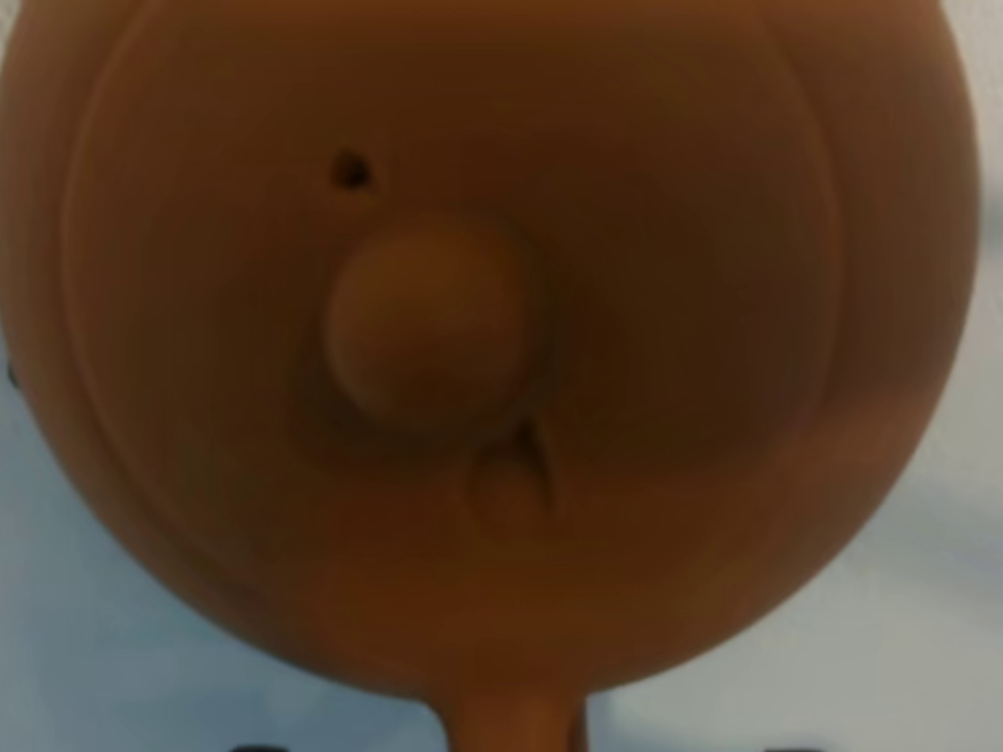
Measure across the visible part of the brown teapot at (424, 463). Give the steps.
Actual size ≈ 7.3 cm
Edges: (63, 463), (904, 463)
Apparent size = 904 - 63 = 841 px
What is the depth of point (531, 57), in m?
0.085
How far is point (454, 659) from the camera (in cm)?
10.6
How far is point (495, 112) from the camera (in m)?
0.085
